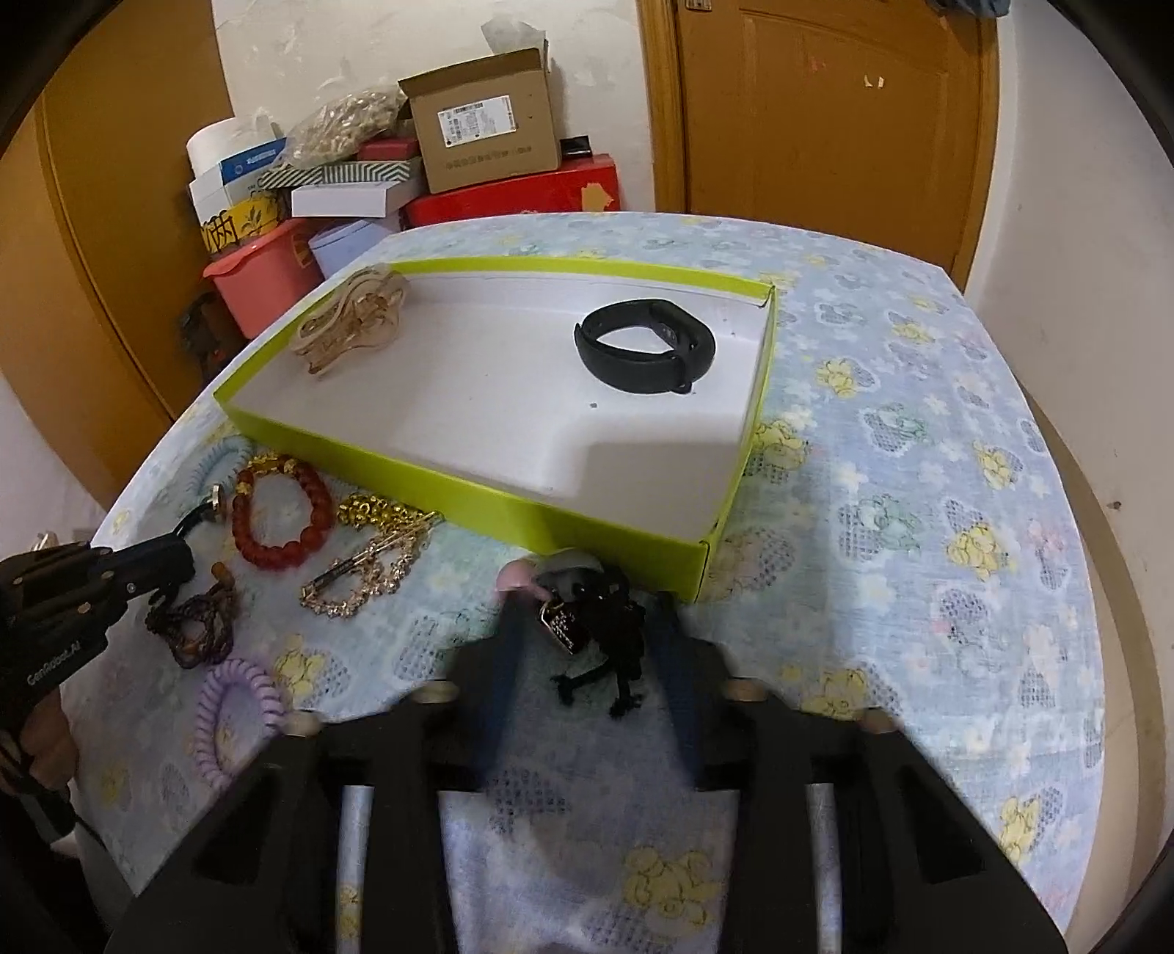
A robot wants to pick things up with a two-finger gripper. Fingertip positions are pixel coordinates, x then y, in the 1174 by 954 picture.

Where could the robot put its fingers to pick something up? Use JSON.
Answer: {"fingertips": [[553, 357], [732, 354]]}

